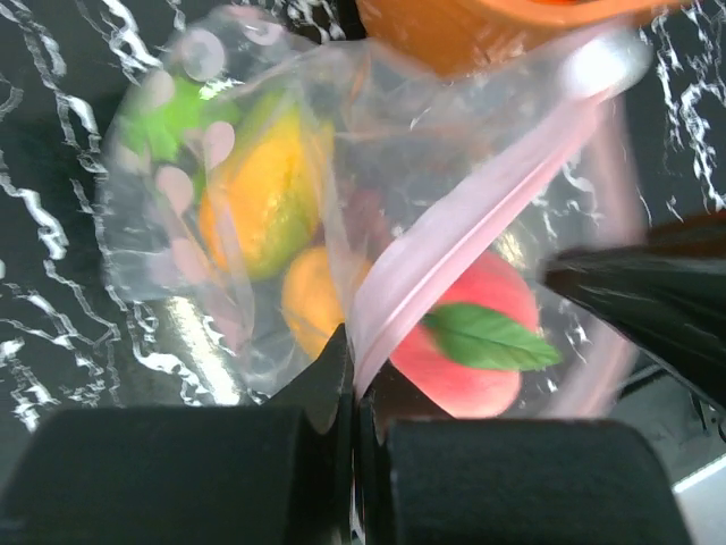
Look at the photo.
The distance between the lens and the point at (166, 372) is 0.341 m.
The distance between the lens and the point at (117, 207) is 0.320 m.
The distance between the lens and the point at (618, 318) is 0.155 m.
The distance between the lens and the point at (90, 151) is 0.314 m.
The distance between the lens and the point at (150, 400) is 0.341 m.
